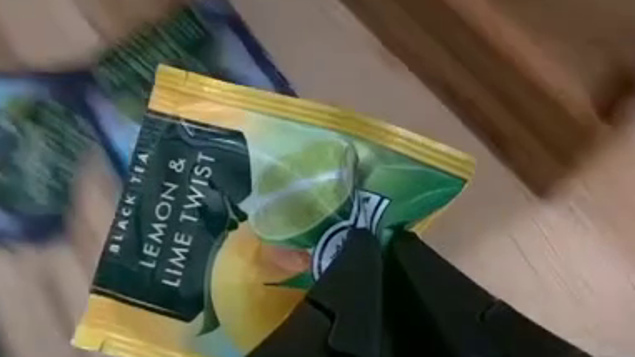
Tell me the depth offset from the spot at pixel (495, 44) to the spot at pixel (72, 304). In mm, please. Around 40mm.
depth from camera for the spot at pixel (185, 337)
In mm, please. Around 116mm.
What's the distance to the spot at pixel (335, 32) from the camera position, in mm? Around 191mm.
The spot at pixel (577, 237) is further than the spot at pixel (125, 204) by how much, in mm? Around 32mm.
